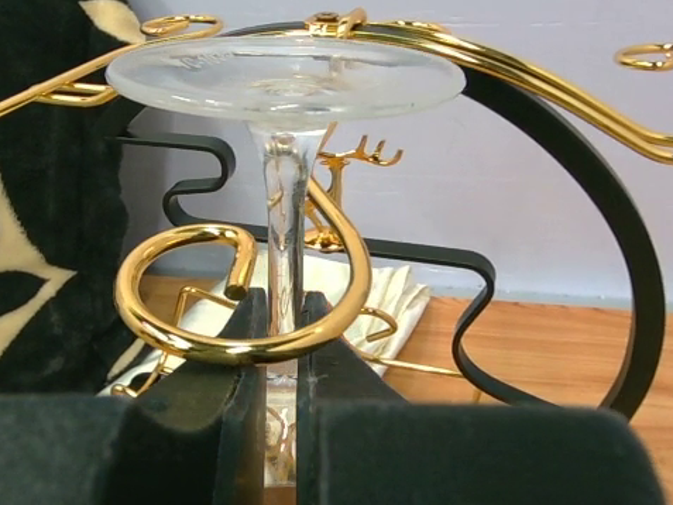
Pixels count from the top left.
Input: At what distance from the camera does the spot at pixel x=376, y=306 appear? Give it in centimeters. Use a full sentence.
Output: From the viewpoint of this photo, the spot at pixel x=376, y=306 is 45.9 centimeters away.
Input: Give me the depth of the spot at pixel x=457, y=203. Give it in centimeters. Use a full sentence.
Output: Seen from the camera, the spot at pixel x=457, y=203 lies at a depth of 51.4 centimeters.
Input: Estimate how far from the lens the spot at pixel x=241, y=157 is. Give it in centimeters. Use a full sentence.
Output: The z-distance from the camera to the spot at pixel x=241, y=157 is 51.9 centimeters.
